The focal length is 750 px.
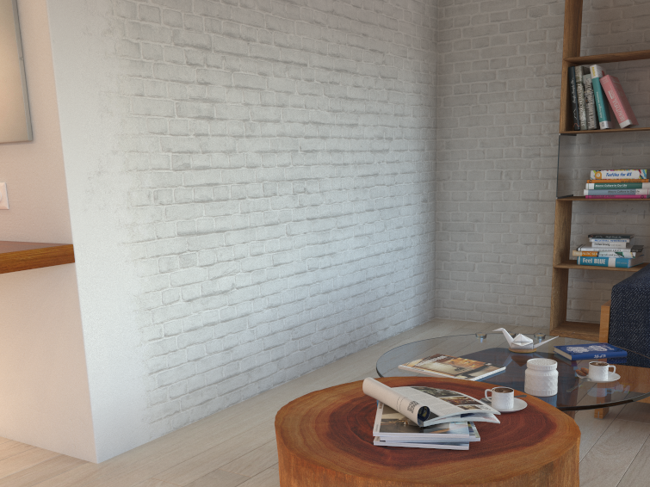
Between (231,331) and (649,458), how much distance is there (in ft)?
6.55

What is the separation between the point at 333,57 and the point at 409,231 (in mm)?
1425

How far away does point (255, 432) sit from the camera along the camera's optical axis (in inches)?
132

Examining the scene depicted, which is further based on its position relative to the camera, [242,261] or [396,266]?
[396,266]

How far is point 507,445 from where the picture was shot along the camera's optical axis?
195 centimetres

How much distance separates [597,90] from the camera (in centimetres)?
472

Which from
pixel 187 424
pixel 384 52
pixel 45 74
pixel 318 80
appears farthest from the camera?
pixel 384 52

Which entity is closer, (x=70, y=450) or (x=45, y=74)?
(x=45, y=74)

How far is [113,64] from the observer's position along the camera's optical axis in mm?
3110

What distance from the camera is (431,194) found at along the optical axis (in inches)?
222

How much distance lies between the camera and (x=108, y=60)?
3091 millimetres

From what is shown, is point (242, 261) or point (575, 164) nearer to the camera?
point (242, 261)

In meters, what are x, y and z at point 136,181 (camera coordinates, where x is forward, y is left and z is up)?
(3.21, 0.79, 0.26)

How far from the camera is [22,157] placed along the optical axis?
3040 mm

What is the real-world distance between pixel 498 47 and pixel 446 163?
84 centimetres

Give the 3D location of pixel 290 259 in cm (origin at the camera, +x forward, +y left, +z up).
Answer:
(416, 19, -9)

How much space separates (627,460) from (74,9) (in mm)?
2755

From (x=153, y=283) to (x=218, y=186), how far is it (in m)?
0.62

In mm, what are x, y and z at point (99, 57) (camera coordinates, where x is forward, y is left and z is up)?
(3052, 880, 716)

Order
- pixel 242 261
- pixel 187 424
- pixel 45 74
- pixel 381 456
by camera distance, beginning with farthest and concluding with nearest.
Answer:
pixel 242 261
pixel 187 424
pixel 45 74
pixel 381 456

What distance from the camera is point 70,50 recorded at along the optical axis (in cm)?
294

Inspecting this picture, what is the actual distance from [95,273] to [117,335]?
0.94 feet

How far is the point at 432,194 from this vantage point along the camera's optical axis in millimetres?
5657
